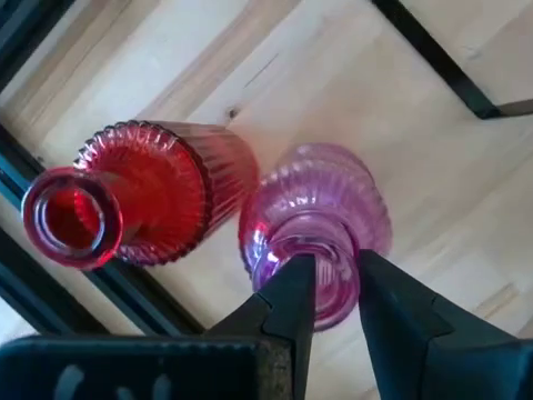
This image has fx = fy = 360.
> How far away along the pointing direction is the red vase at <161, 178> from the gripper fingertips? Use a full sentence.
The red vase at <161, 178> lies ahead of the gripper tips, along the gripper axis, by 0.023 m.
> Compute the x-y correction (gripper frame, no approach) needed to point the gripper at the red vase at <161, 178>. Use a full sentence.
In the gripper frame, pointing the fingers straight at the red vase at <161, 178> calls for a shift of 0.061 m left and 0.021 m up.
